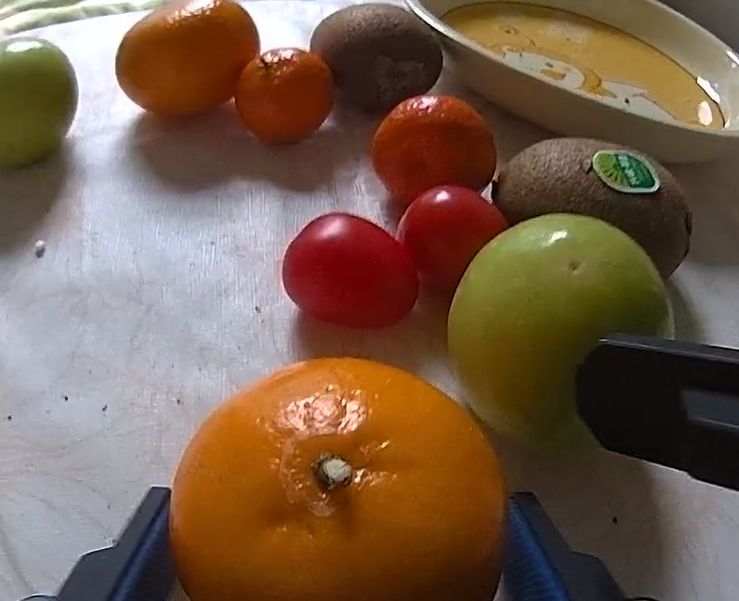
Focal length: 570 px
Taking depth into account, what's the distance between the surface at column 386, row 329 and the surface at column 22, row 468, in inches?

Straight line: 4.1 in.

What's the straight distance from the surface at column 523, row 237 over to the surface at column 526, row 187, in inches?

My estimate is 2.0 in.

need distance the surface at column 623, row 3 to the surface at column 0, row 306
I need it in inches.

I get 14.6 in.

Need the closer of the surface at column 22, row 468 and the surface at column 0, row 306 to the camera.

That would be the surface at column 22, row 468.

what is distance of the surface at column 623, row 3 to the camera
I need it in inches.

I'd estimate 12.1 in.

